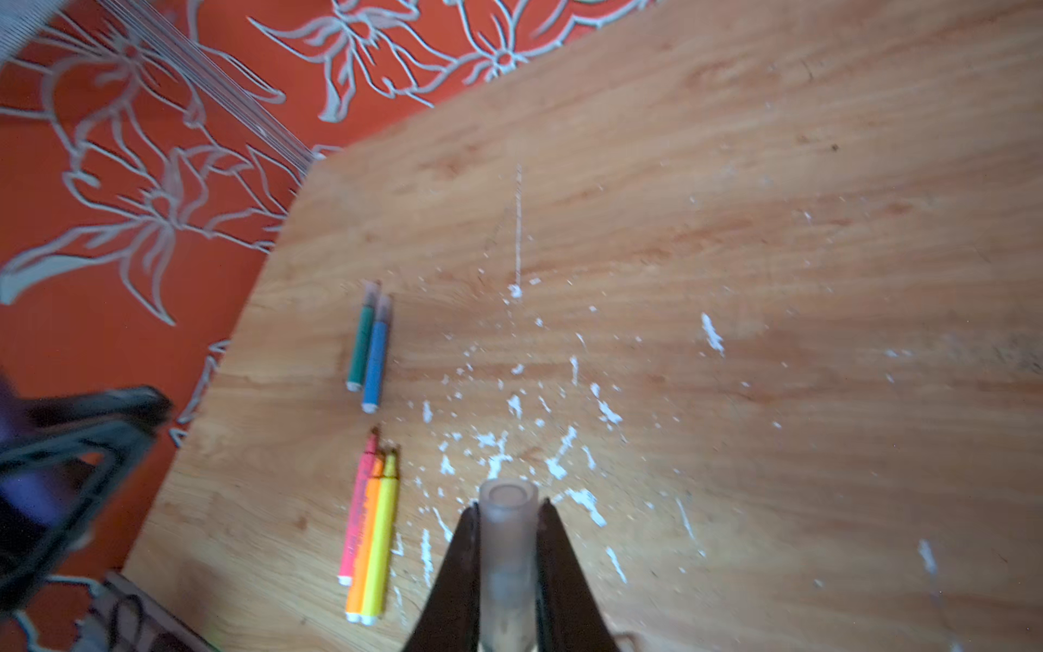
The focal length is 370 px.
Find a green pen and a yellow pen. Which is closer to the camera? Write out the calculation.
Green pen: pixel (360, 354), depth ≈ 42.3 cm
Yellow pen: pixel (389, 483), depth ≈ 32.7 cm
Compare the depths: 32.7 < 42.3
Closer: yellow pen
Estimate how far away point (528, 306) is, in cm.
34.7
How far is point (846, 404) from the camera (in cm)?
20.8
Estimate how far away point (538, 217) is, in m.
0.390
